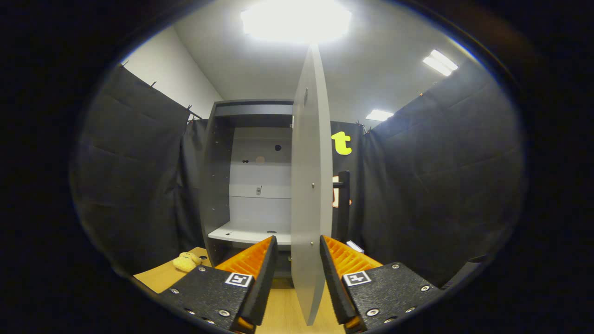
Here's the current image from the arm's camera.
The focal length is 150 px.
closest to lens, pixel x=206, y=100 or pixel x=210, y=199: pixel x=210, y=199
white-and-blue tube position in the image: can't see any white-and-blue tube
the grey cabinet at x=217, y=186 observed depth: 63.7 cm
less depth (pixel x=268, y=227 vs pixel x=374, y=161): pixel x=268, y=227
